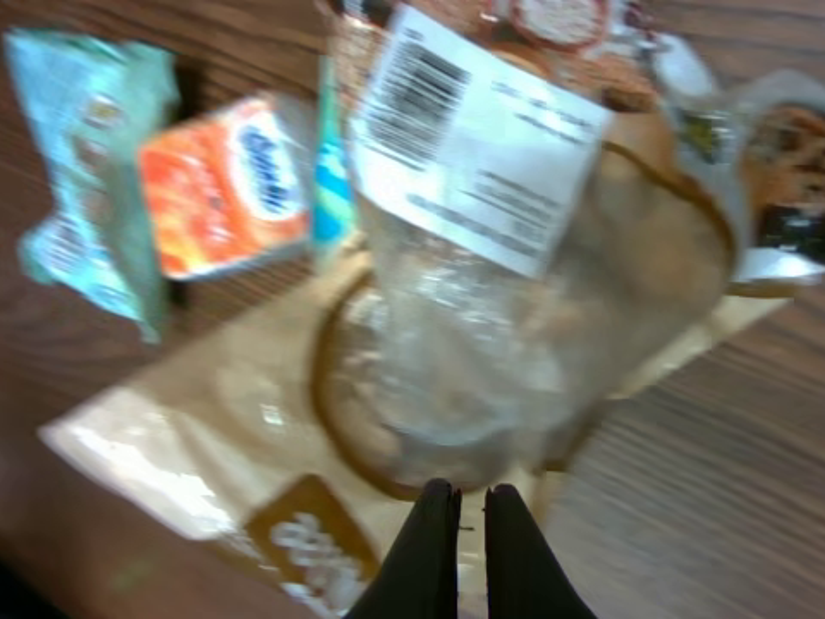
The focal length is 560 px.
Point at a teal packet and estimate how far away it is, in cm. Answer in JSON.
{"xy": [97, 88], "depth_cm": 20.8}
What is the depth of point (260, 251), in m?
0.200
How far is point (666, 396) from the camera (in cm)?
17.6
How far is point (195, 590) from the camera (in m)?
0.294
